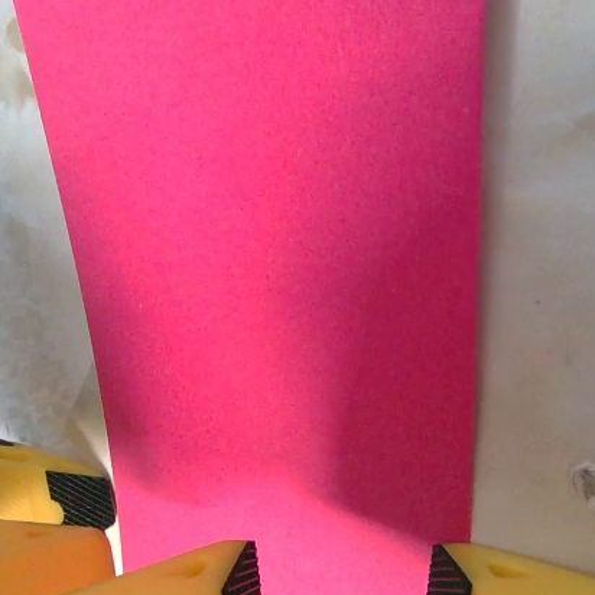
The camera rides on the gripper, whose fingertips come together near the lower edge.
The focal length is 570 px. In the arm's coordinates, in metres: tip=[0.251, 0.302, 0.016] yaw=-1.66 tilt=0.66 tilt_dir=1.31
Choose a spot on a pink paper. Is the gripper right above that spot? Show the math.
Pink paper: pixel (265, 159)
Going straight down, the gripper lands at: (376, 543)
Offset right in the image ≈ -0.023 m
Offset up in the image ≈ 0.063 m
Image right, in the arm's axes = (cos(yaw), sin(yaw)) = (cos(-1.66), sin(-1.66)) = (-0.089, -0.996)
Image up, in the arm's axes = (-sin(yaw), cos(yaw)) = (0.996, -0.089)
Move = offset right × image right + offset up × image up = -0.023 × (-0.089, -0.996) + 0.063 × (0.996, -0.089) = (0.065, 0.017) m
Target = tip + move = (0.251, 0.302) + (0.065, 0.017) = (0.316, 0.319) m
Length of the move = √(0.065² + 0.017²) = 0.067 m
Lined up (within 0.02 m)? 0.067 ≥ 0.02, so no
